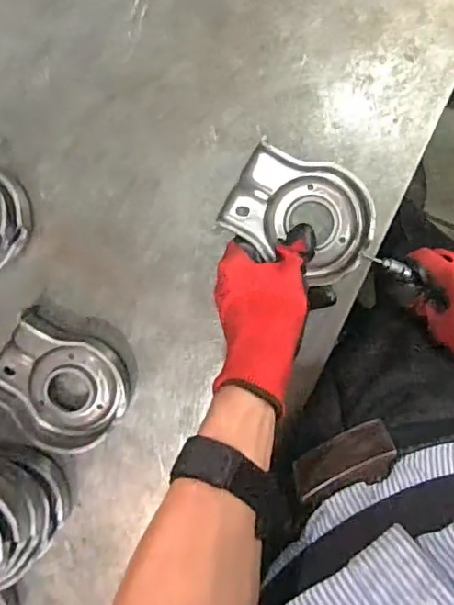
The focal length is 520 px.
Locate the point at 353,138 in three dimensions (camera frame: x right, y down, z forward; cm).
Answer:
(11.0, -14.4, 42.7)

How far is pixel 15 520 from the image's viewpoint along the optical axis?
486 mm

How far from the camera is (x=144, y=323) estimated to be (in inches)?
19.61

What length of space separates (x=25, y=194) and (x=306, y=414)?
12.50 inches

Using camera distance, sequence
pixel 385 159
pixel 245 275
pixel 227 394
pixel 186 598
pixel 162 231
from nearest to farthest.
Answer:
1. pixel 186 598
2. pixel 227 394
3. pixel 245 275
4. pixel 385 159
5. pixel 162 231

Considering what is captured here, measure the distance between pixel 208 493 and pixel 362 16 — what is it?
37.7 cm

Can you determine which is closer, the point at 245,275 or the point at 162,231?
the point at 245,275

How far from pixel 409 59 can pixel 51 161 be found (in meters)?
0.329

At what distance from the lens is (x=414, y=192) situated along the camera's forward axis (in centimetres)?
109.0

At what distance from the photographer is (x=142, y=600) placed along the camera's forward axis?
0.946 ft

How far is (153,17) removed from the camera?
0.431 meters

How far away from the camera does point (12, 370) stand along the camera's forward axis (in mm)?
528

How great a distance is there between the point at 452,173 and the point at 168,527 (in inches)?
39.35

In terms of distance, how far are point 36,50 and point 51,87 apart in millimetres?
35

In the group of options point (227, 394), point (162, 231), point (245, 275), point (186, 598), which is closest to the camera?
point (186, 598)

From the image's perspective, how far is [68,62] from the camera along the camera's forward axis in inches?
17.79

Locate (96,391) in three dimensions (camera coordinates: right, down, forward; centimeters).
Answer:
(-11.4, 7.5, 51.3)

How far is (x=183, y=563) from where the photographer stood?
294 mm

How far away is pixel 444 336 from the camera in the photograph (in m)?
0.407

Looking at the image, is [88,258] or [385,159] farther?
[88,258]

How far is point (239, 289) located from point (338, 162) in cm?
15.3

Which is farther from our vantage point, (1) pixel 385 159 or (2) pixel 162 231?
(2) pixel 162 231

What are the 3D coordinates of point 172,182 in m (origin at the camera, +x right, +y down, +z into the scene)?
(-0.047, -0.108, 0.457)
